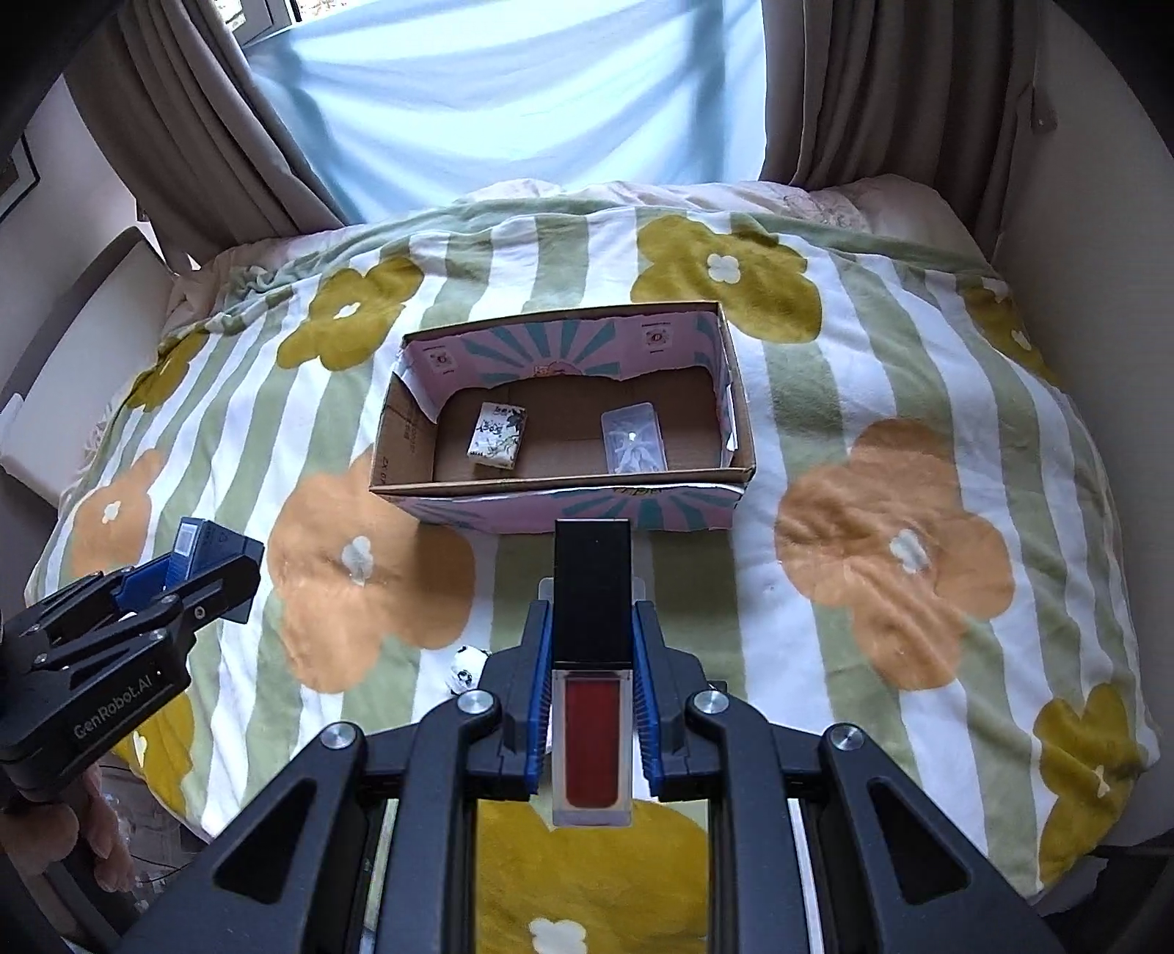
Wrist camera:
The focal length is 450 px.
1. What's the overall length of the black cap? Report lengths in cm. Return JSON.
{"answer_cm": 3.8}
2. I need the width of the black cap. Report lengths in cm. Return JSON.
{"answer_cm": 1.9}
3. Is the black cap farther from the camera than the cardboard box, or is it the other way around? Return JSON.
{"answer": "cardboard box"}
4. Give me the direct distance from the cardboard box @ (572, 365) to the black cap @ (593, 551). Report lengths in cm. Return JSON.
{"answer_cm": 36.8}
